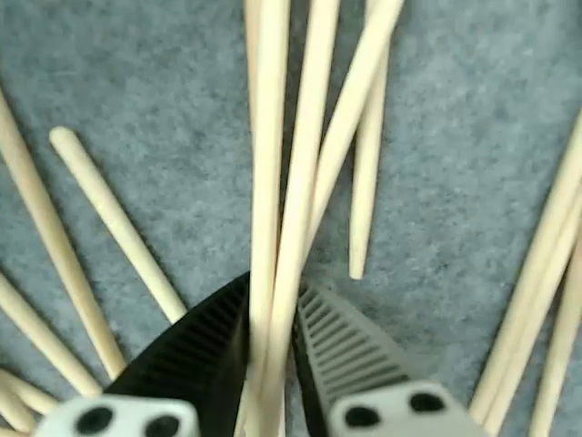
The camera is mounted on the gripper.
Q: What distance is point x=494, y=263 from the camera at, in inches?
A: about 5.4 in
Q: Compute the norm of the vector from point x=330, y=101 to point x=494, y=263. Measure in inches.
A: about 3.0 in
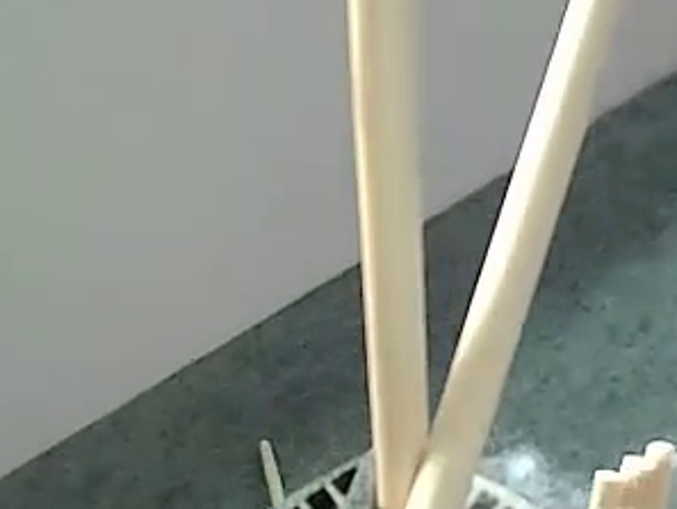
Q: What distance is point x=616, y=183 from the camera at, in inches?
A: about 23.2 in
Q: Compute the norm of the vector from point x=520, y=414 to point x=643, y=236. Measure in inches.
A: about 5.5 in
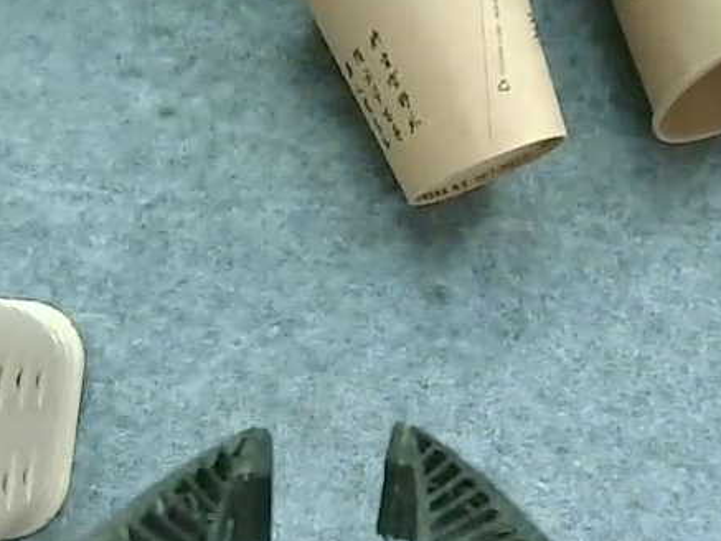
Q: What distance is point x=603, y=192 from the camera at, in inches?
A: about 11.0 in
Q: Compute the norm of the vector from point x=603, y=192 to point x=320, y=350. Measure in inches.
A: about 4.6 in
